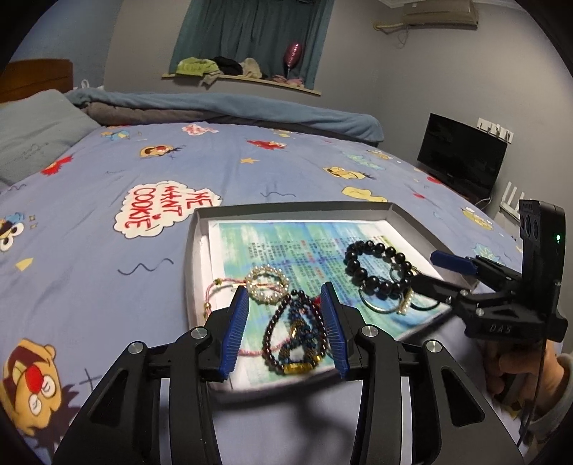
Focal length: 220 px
blue cartoon-print bedsheet (x, y)	(x=107, y=200)
measured depth of the shallow grey tray seen at (x=287, y=207)	26.8 cm.
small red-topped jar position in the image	Not found.
the black monitor/the point at (x=342, y=393) farther from lens	The black monitor.
measured distance the point at (x=242, y=370) to the point at (x=334, y=136)	119.6 cm.
the point at (x=351, y=92) depth from viewpoint	203.9 cm.
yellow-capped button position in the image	No yellow-capped button in view.
